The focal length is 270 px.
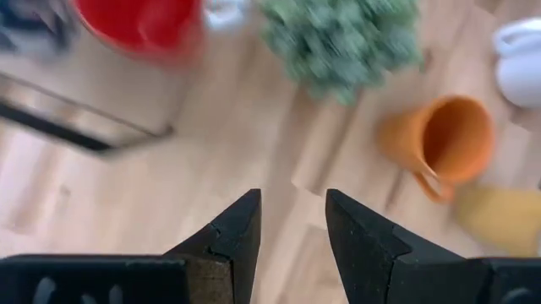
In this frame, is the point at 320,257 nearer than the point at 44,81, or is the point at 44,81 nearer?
the point at 44,81

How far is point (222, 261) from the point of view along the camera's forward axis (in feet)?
0.176

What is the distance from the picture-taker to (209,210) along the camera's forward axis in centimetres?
34.1

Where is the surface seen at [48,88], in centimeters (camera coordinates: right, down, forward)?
(-24.7, -7.3, 30.0)

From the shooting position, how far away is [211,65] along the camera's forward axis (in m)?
0.327

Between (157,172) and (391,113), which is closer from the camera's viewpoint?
(157,172)

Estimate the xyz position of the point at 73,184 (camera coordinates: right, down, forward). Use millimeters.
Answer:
(-232, 35, 316)

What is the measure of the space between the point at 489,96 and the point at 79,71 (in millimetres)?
531

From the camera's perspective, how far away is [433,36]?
0.366 m

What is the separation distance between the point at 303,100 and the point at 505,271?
0.322 metres

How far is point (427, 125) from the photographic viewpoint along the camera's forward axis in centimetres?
36.2

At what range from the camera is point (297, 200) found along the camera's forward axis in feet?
1.171

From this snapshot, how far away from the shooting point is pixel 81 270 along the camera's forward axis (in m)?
0.034

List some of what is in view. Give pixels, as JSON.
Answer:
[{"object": "red mug", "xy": [139, 21]}]

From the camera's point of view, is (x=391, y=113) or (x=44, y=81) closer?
(x=44, y=81)

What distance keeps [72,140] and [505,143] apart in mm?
576

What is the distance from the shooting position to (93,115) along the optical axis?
31.2 cm

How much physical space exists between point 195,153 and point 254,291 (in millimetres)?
196
